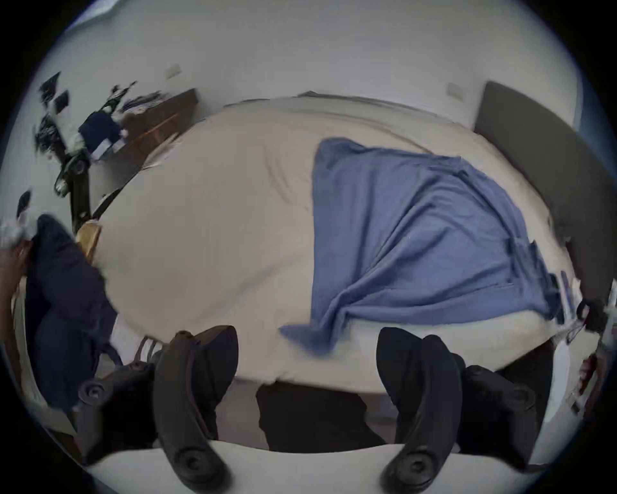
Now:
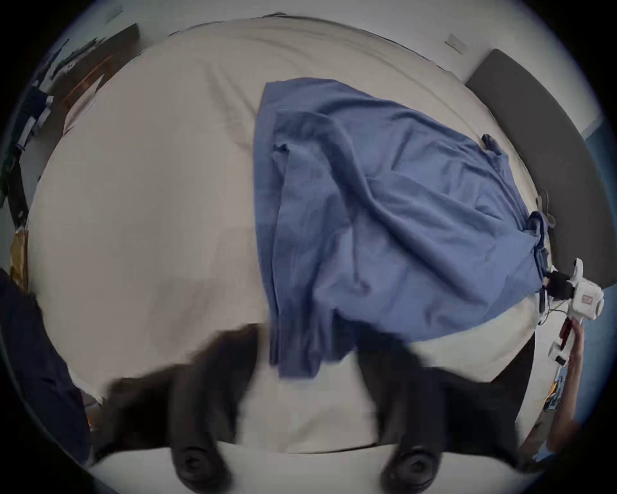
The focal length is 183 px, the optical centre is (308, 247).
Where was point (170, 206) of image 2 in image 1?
[255, 229]
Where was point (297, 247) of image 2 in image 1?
[321, 251]
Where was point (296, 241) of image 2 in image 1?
[320, 248]
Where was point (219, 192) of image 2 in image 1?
[283, 225]
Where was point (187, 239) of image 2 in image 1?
[264, 244]
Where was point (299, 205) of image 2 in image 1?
[323, 232]
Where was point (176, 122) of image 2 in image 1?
[255, 186]
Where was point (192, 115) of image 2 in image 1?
[265, 184]
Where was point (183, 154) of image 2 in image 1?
[262, 205]
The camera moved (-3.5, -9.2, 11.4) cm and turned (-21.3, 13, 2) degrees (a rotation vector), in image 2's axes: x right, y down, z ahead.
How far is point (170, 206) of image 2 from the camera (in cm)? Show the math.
In image 1: (255, 229)
Lens distortion: too large to triangulate
Depth by eye ~ 12.6 cm
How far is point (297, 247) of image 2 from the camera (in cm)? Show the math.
In image 1: (321, 251)
Lens distortion: small
Corrected for the turn = (321, 251) rotated by (21.3, -13, -2) degrees = (277, 180)
Disparity in y = 180 - 247 = -67 px
Pixels from centre = 180 - 247 = -67 px
Depth = (focal length * move down - pixels from centre * move ahead) / disparity = (183 * (-9.2) - (-67) * 11.4) / (-67) = (-1683.6 - (-763.8)) / (-67) = -919.8 / (-67) = 13.7 cm
